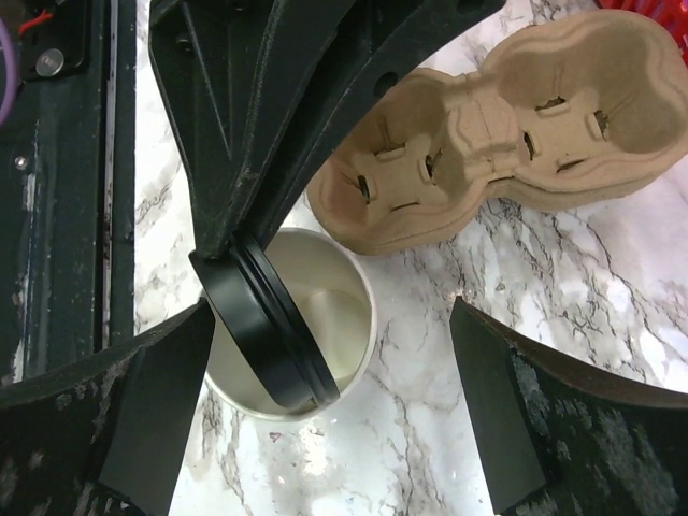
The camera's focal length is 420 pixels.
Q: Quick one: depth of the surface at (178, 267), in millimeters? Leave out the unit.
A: 332
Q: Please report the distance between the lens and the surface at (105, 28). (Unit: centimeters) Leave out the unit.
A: 40.5
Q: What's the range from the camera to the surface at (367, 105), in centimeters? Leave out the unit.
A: 13.7
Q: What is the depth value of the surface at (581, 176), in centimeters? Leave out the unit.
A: 22.0
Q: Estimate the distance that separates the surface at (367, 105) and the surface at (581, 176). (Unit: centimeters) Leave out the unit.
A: 14.3
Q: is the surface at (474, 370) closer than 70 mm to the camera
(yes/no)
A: No
